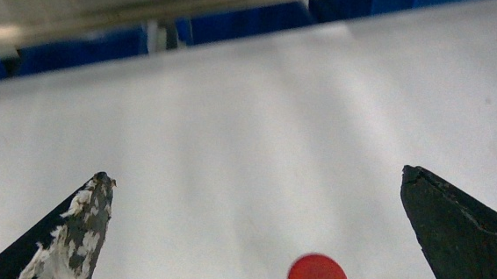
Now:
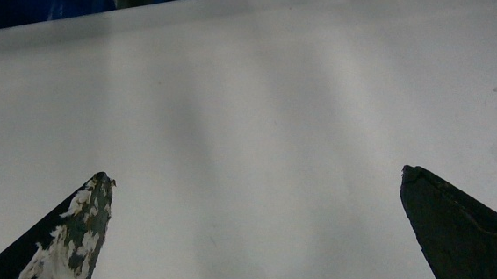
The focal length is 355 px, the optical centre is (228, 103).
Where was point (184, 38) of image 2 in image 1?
[222, 70]
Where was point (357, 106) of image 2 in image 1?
[368, 117]
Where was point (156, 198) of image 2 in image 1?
[201, 189]
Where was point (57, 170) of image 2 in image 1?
[119, 169]
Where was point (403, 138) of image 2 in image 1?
[410, 140]
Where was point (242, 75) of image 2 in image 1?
[270, 96]
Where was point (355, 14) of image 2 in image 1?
[361, 49]
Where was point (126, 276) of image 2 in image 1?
[177, 249]
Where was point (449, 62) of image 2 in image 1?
[444, 82]
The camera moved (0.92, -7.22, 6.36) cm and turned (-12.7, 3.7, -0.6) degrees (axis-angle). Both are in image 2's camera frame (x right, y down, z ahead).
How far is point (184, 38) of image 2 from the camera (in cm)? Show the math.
Same point in image 1: (222, 70)
Lens distortion: small
Without the rotation = (222, 70) rotated by (12.7, -3.7, 0.6) degrees = (199, -13)
Shift in y = -13 − 38 = -51 px
Pixels from centre = -13 − 103 = -116 px
Depth = (focal length × move down − pixels from centre × move ahead) ÷ shift = (355 × (-7.22) − (-116) × 6.36) ÷ (-51) = (-2563.1 − (-737.76)) ÷ (-51) = -1825.34 ÷ (-51) = 35.8 cm
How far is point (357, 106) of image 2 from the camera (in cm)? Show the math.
Same point in image 1: (368, 117)
Lens distortion: small
Without the rotation = (368, 117) rotated by (12.7, -3.7, 0.6) degrees = (344, 39)
Shift in y = 39 − 106 = -67 px
Pixels from centre = 39 − 103 = -64 px
Depth = (focal length × move down − pixels from centre × move ahead) ÷ shift = (355 × (-7.22) − (-64) × 6.36) ÷ (-67) = (-2563.1 − (-407.04)) ÷ (-67) = -2156.06 ÷ (-67) = 32.2 cm
